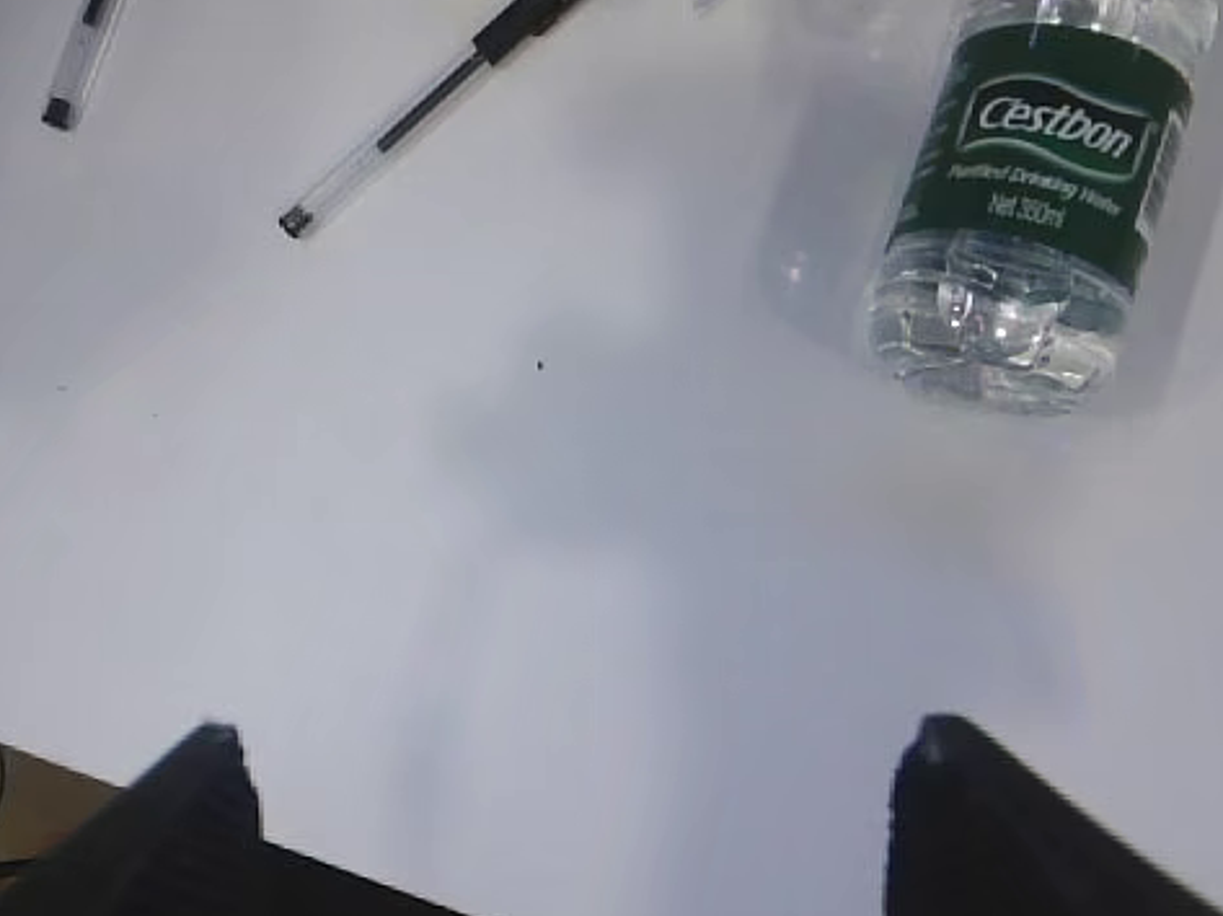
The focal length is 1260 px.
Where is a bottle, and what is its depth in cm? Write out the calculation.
Pixel: (1025, 221)
Edge pixels: (935, 113), (1165, 183)
Apparent size = √((1165 − 935)² + (183 − 113)²) = 240 px
Actual size ≈ 5.7 cm
Depth = focal length × actual size ÷ apparent size = 1260 × 5.7 ÷ 240 = 29.9 cm
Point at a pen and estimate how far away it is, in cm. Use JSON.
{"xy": [94, 21], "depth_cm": 43.6}
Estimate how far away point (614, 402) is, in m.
0.373
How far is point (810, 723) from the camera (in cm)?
34.6
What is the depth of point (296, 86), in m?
0.416
